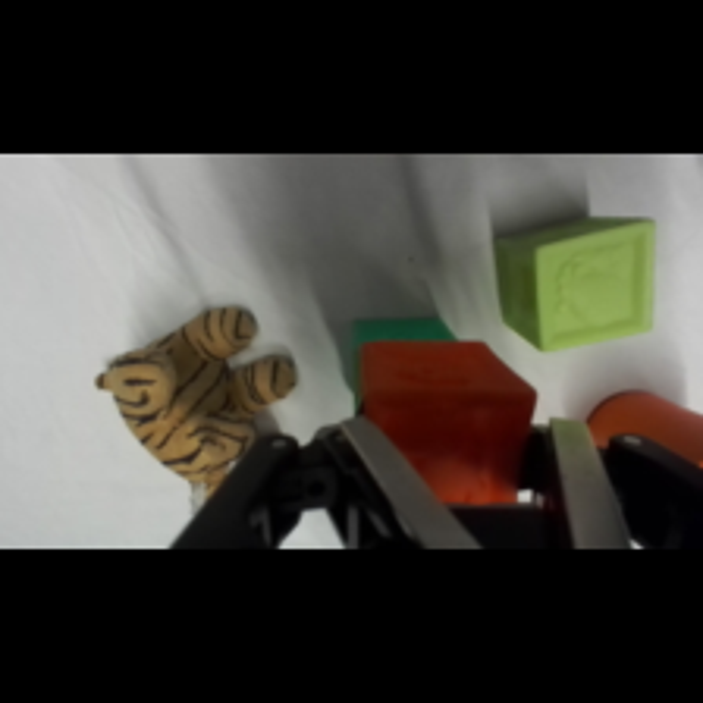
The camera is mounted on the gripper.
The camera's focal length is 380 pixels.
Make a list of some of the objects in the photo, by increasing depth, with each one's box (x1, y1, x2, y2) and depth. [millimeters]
1. orange object: [361, 342, 537, 505]; 119 mm
2. teal green block: [496, 220, 656, 352]; 182 mm
3. tiger plush toy: [97, 308, 295, 499]; 202 mm
4. orange object: [590, 392, 703, 468]; 214 mm
5. teal green block: [348, 317, 455, 405]; 220 mm

